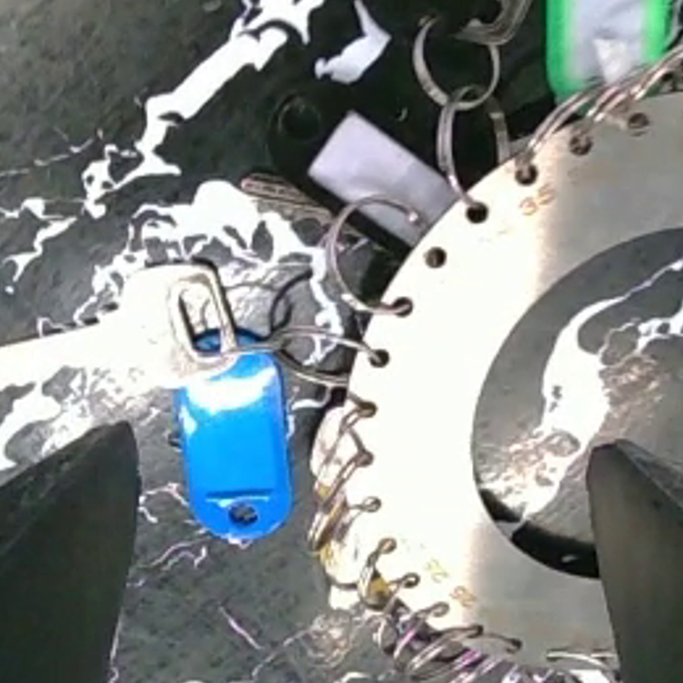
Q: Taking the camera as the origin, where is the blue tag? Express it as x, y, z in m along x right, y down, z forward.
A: (-0.031, 0.023, 0.213)
